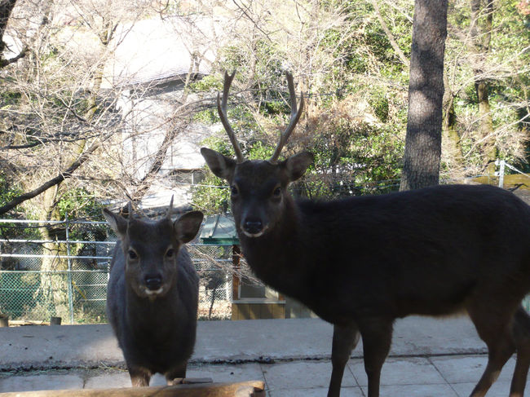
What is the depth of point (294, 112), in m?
3.430
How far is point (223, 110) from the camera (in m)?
3.440
